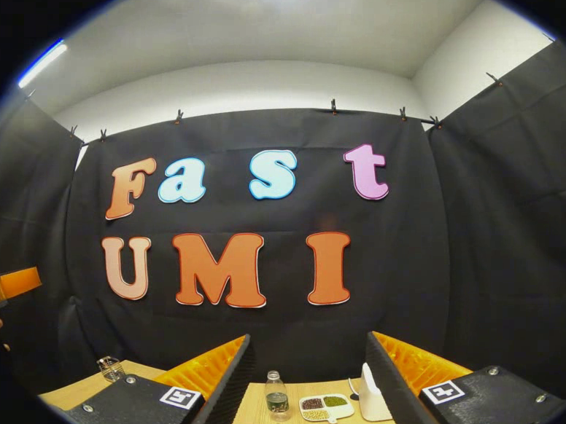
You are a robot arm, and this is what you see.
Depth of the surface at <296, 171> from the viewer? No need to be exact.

Its depth is about 94cm.

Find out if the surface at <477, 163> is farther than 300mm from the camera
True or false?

True.

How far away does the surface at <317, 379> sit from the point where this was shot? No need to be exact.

That's 66cm.

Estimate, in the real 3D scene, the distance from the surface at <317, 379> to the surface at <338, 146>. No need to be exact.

They're about 112cm apart.

